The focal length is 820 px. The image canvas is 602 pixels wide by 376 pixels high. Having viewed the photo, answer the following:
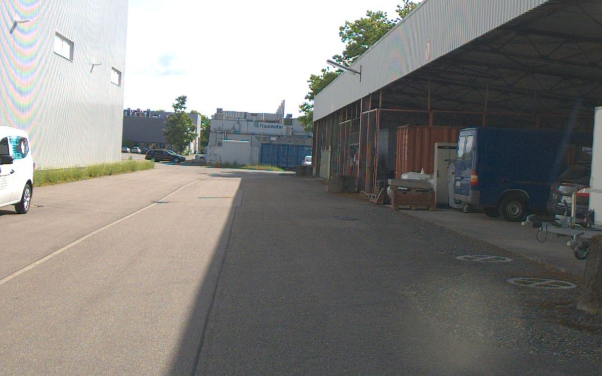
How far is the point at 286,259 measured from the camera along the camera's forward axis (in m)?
12.1

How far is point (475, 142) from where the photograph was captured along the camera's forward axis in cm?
2116

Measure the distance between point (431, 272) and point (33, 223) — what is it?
27.8 ft

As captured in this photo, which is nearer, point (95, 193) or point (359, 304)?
point (359, 304)

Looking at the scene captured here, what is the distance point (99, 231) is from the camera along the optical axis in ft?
50.7

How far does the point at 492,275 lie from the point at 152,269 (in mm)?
4494

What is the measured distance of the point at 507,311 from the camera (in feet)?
27.5

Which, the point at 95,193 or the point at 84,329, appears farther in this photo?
the point at 95,193

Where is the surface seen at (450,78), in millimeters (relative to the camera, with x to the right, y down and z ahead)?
(6925, -4885, 38417)

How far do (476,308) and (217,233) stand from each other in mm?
7657

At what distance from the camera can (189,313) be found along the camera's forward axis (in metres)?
7.78

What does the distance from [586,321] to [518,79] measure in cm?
2945

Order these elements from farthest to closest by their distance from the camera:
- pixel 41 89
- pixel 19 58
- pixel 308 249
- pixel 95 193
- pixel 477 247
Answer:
pixel 41 89 > pixel 19 58 > pixel 95 193 > pixel 477 247 > pixel 308 249

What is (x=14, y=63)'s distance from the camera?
32.0m

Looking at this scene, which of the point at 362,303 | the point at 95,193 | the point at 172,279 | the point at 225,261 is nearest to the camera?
the point at 362,303

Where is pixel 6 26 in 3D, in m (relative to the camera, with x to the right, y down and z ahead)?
(-11.42, -5.98, 30.84)

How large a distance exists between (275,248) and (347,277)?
305cm

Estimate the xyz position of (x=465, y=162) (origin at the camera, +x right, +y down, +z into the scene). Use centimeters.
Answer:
(433, -65, 2198)

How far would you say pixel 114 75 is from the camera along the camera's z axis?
56.6 m

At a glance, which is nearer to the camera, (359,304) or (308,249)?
(359,304)

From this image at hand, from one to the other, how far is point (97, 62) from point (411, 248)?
3904 cm

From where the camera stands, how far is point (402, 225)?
1877 centimetres

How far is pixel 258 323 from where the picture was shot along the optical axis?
746 centimetres
